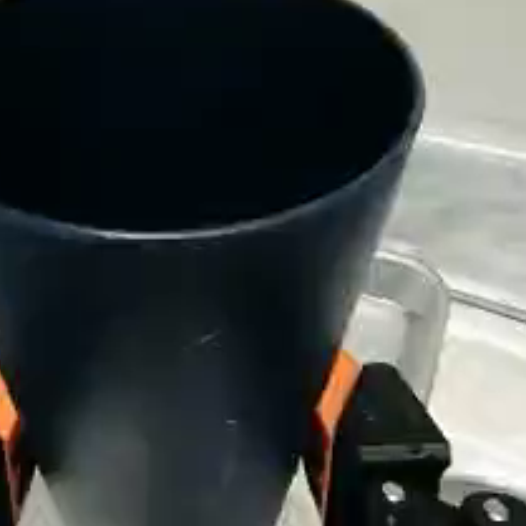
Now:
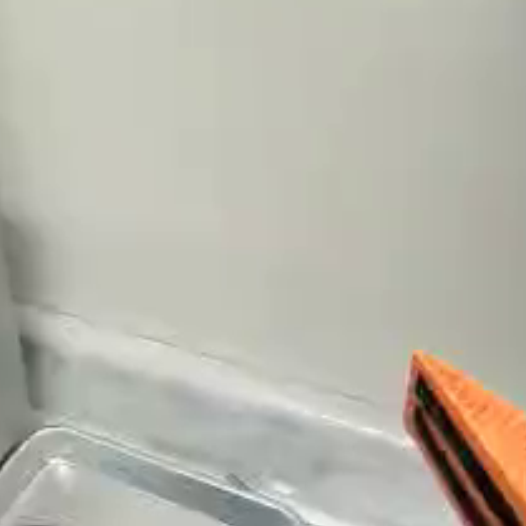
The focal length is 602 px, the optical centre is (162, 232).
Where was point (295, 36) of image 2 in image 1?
out of view
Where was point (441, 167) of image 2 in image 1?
out of view
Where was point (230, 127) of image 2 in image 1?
out of view
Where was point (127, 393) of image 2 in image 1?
hidden
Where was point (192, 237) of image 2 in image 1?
out of view
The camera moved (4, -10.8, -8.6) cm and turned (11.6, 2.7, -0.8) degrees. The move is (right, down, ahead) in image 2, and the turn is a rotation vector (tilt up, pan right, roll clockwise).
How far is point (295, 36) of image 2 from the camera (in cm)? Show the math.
Match in image 1: out of view, so can't triangulate
Depth by eye ≈ 33.8 cm
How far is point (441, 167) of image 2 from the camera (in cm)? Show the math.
Match in image 1: out of view, so can't triangulate
Depth by eye ≈ 33.6 cm
